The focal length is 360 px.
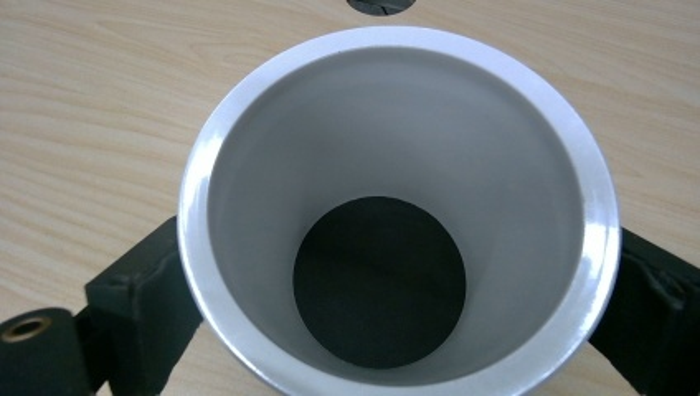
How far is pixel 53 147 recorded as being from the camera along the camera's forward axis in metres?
0.198

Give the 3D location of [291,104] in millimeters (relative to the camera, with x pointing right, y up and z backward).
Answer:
(-13, 21, -83)

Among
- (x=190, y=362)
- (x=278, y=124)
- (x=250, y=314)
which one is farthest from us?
(x=190, y=362)

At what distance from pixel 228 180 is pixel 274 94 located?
0.021 m

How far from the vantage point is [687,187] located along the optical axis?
0.172 meters

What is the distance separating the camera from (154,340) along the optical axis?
0.064 m

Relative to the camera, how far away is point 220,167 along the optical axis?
2.83 inches

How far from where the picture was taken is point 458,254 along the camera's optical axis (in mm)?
121

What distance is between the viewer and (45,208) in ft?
0.598

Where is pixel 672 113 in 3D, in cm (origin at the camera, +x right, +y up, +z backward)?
(17.2, 4.5, -19.0)

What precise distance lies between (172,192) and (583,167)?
0.584ft

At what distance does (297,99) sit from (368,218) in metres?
0.059

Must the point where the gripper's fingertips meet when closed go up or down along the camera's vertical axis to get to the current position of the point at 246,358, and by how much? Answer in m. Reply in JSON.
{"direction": "down", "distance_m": 0.019}

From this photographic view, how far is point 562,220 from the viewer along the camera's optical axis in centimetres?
6.9

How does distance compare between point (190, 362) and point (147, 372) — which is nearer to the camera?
point (147, 372)

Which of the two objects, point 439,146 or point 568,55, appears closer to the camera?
point 439,146

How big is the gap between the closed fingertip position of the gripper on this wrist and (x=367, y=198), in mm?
21

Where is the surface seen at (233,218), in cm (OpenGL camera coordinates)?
(-2.5, -0.5, -7.8)

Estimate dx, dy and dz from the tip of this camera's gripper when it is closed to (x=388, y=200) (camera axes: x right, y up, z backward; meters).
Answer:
(0.006, 0.005, -0.019)

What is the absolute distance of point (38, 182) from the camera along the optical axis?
0.620 feet

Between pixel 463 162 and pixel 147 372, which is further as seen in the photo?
pixel 463 162

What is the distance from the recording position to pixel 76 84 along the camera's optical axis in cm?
21.7

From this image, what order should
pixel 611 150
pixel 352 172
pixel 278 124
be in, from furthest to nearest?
pixel 611 150 > pixel 352 172 > pixel 278 124

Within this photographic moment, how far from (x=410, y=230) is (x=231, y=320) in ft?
0.262

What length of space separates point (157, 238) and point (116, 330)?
1.9cm

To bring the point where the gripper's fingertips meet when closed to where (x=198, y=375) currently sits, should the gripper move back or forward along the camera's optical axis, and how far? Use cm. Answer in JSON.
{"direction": "forward", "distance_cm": 3.4}

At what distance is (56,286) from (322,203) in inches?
5.47
